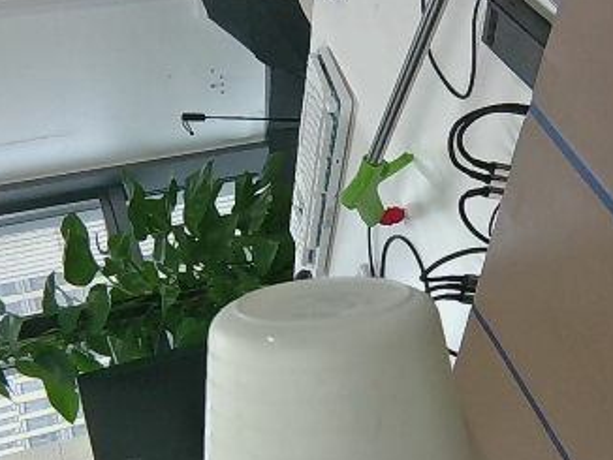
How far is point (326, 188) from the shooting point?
4.613 ft

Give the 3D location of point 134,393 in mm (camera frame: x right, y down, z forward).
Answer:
(-199, 190, 1020)

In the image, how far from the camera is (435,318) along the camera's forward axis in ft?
0.727

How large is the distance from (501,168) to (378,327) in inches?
25.27

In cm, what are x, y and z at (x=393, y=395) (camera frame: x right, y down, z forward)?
(2.1, 3.9, 20.6)

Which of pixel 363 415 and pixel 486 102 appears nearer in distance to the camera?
pixel 363 415

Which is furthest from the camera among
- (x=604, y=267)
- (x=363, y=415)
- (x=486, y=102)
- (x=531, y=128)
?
(x=486, y=102)

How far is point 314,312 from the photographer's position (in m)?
0.215

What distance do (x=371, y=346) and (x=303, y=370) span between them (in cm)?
1.7

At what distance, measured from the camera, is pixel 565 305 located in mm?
681

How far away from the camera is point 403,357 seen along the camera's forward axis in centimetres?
20.9

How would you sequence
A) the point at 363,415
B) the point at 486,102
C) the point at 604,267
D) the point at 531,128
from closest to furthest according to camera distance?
the point at 363,415
the point at 604,267
the point at 531,128
the point at 486,102

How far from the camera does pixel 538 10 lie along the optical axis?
2.523ft

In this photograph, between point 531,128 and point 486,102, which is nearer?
point 531,128

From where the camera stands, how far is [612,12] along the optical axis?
1.829 feet

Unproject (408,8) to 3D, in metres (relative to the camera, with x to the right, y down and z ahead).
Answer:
(0.120, -0.260, 1.028)

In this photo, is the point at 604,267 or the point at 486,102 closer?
the point at 604,267

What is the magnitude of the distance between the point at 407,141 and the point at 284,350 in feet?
3.037

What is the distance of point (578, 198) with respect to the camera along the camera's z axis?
635 millimetres

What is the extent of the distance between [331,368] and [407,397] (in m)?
0.020

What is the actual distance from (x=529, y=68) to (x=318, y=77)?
61.1 cm

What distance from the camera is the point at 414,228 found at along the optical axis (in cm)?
114.2

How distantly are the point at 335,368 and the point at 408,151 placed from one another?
925 millimetres
